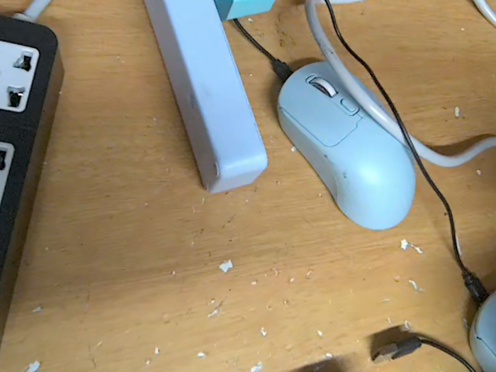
Can u tell how long the blue mouse at (357, 156) is
Give it in inches. Return JSON.
Answer: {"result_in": 4.2}
I'm curious how wide the blue mouse at (357, 156) is. Give it in inches. Return JSON.
Answer: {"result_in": 1.8}
The blue mouse at (357, 156) vs the white power strip at (224, 142), which is nearer the lens? Return JSON.
Answer: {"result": "white power strip"}
Distance between the blue mouse at (357, 156) and the white power strip at (224, 142) please
Give it in inches. Return JSON.
Answer: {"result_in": 3.3}
